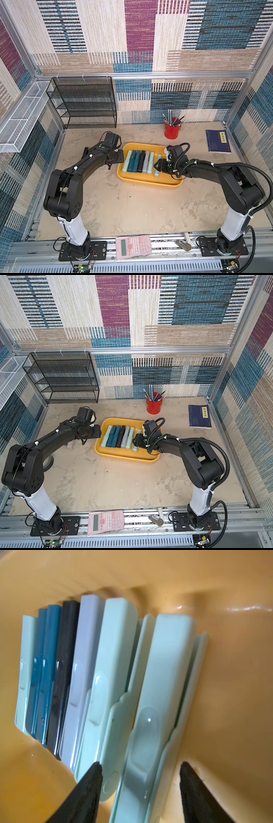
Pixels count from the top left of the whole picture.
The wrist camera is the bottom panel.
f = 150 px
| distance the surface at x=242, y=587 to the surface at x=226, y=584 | 8 mm |
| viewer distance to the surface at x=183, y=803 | 87 mm |
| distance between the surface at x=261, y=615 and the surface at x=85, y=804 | 128 mm |
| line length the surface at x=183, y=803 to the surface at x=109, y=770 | 50 mm |
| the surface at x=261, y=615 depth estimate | 83 mm |
